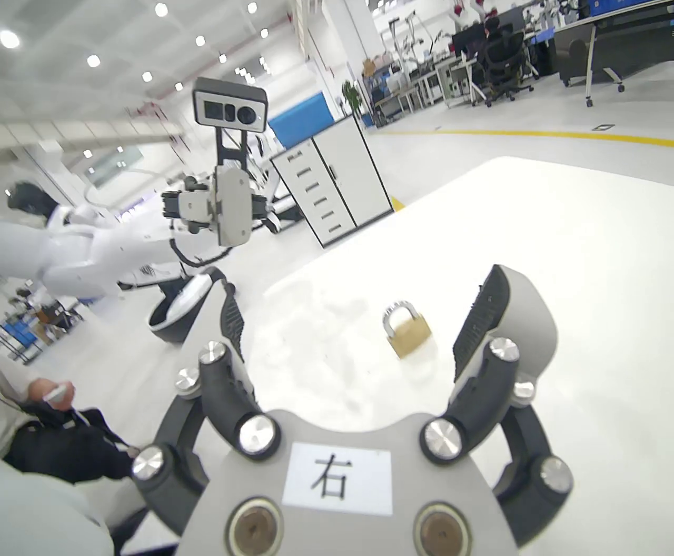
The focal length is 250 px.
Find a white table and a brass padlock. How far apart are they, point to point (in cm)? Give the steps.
White table: at (552, 220), depth ≈ 31.2 cm
Brass padlock: at (407, 331), depth ≈ 25.7 cm
Difference across the image ≈ 23.1 cm
Depth difference = 31.2 - 25.7 = 5.5 cm
Total distance = sqrt(difference across the image^2 + depth difference^2) = sqrt(23.1^2 + 5.5^2) = 23.7 cm
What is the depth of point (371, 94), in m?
5.393
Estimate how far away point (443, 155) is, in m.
3.105
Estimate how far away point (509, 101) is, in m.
3.645
